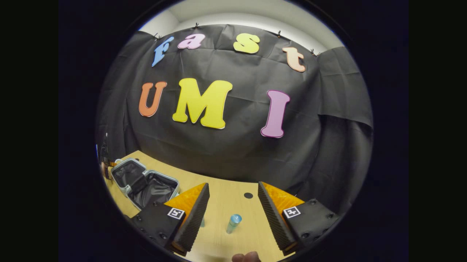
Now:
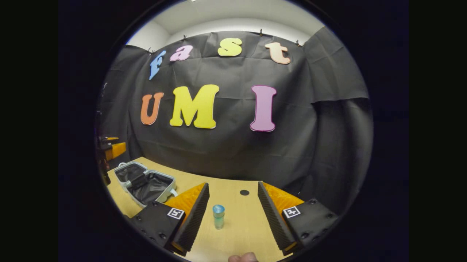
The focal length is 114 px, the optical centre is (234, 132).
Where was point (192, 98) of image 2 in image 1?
[201, 93]
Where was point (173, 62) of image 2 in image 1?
[182, 50]
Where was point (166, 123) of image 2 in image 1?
[168, 117]
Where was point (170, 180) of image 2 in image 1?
[174, 183]
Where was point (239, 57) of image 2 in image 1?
[255, 56]
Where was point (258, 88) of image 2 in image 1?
[274, 93]
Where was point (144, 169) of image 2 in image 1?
[143, 169]
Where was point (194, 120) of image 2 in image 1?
[201, 118]
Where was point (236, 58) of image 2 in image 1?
[252, 56]
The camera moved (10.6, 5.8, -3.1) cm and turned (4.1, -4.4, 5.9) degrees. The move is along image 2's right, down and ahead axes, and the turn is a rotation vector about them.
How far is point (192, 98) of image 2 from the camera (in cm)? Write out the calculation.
Match in image 1: (201, 93)
Lens distortion: too large to triangulate
Estimated depth ≈ 69.6 cm
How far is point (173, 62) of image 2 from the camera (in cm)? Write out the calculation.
Match in image 1: (182, 50)
Lens distortion: too large to triangulate
Estimated depth ≈ 71.1 cm
